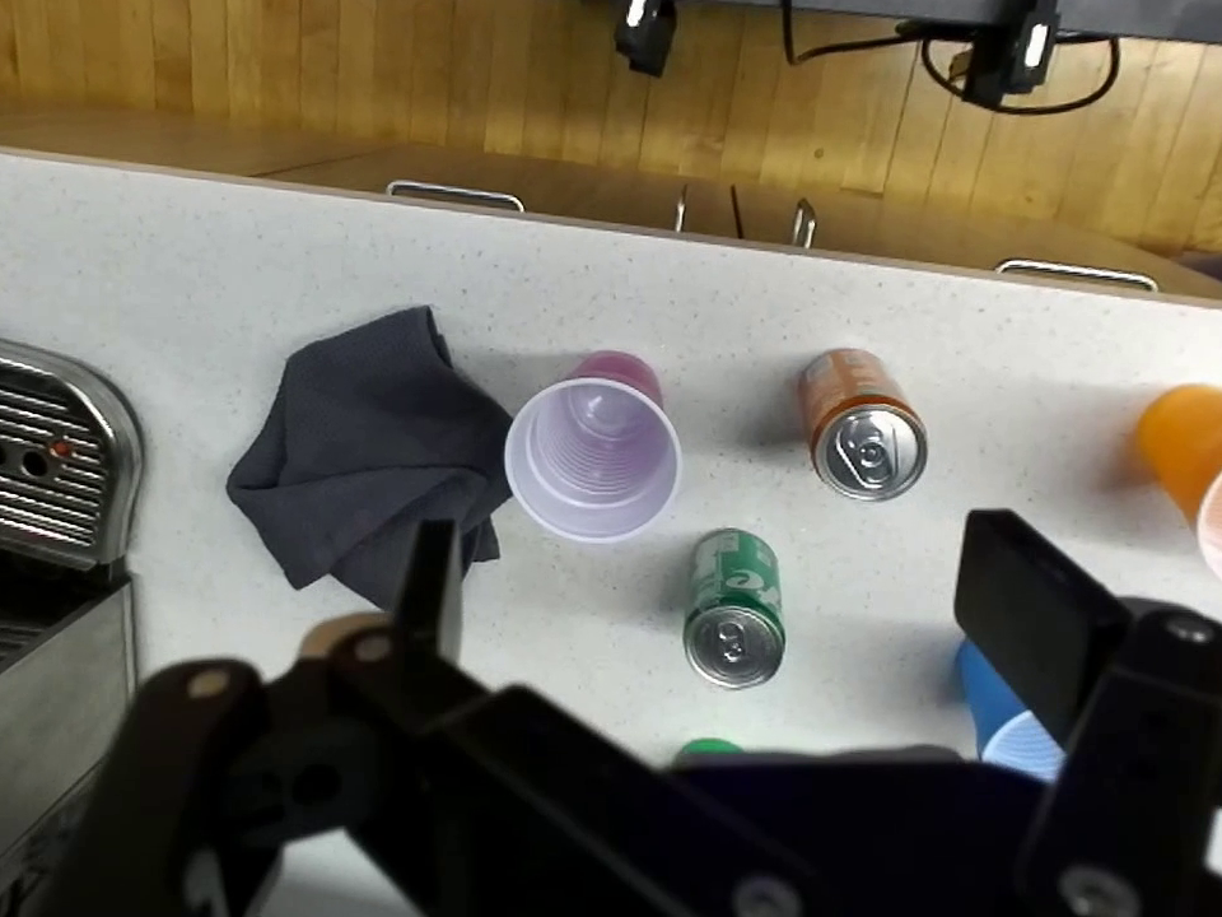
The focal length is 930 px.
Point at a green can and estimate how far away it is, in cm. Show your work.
Location: (733, 622)
Edge pixels: (691, 608), (780, 608)
Span in the image = 780 - 691 = 89 px
Physical span ≈ 5.2 cm
Depth = focal length · physical span / span in the image = 930 · 5.2 / 89 = 54.3 cm
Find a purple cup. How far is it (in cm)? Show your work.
Location: (592, 443)
Edge pixels: (550, 387), (649, 523)
Span in the image = √((649 - 550)² + (523 - 387)²) = 168 px
Physical span ≈ 9.1 cm
Depth = focal length · physical span / span in the image = 930 · 9.1 / 168 = 50.4 cm
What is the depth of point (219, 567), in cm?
69.3
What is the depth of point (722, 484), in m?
0.603
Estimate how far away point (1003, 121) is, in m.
1.420
